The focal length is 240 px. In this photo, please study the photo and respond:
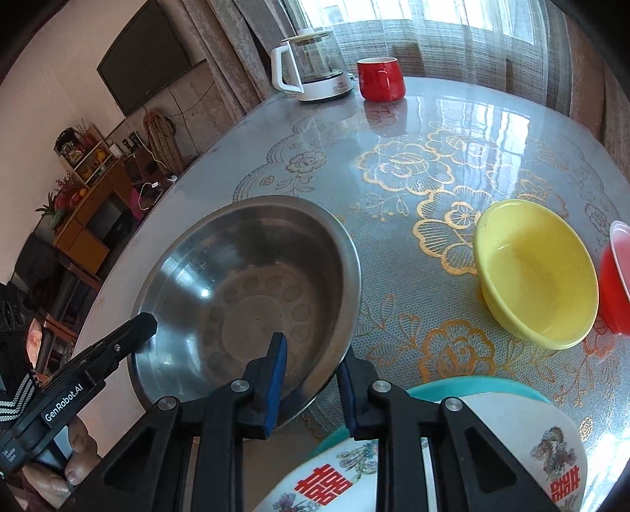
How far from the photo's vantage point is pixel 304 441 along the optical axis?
0.423ft

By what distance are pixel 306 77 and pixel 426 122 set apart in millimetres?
287

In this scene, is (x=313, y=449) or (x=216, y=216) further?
(x=216, y=216)

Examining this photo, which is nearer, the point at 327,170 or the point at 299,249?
the point at 299,249

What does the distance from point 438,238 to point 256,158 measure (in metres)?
0.291

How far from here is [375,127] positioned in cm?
30.5

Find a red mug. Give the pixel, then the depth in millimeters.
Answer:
(380,78), 308 millimeters

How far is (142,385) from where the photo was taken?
0.391ft

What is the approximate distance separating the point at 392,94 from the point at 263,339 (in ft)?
1.474

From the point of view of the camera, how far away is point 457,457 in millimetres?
42

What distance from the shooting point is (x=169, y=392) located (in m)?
0.130

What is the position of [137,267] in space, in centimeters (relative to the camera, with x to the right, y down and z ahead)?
(-25.2, -1.1, 28.9)

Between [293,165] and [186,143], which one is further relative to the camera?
[186,143]

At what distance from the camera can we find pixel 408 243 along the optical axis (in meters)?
0.187

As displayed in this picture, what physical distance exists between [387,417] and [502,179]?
27.9 cm

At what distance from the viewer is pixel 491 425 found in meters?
0.072

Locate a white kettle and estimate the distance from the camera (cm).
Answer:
(311, 67), 37.0 cm

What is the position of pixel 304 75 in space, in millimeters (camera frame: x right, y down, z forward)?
(-12, -432, 390)

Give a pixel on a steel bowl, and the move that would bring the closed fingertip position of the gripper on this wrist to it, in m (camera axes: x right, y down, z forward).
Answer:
[244,283], offset (-0.053, -0.030, 0.059)

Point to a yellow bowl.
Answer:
(535, 271)

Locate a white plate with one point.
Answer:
[531, 445]

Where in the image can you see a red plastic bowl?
(614,287)

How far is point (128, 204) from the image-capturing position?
6.425ft
